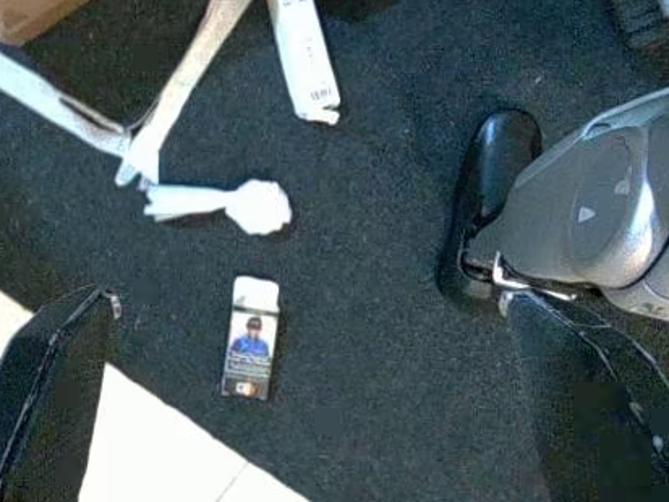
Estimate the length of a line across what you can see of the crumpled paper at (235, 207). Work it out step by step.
Real span ≈ 14.7 cm
Opposite edges: (144, 207), (290, 207)
Span in pixels = 290 - 144 = 146 px
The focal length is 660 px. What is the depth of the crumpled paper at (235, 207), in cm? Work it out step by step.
Depth = focal length · real span / span in pixels = 660 · 14.7 / 146 = 66.5 cm
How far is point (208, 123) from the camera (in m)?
0.648
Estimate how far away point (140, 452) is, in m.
0.726
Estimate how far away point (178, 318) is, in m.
0.689
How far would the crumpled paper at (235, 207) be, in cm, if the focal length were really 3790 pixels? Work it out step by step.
Depth = focal length · real span / span in pixels = 3790 · 14.7 / 146 = 381.6 cm
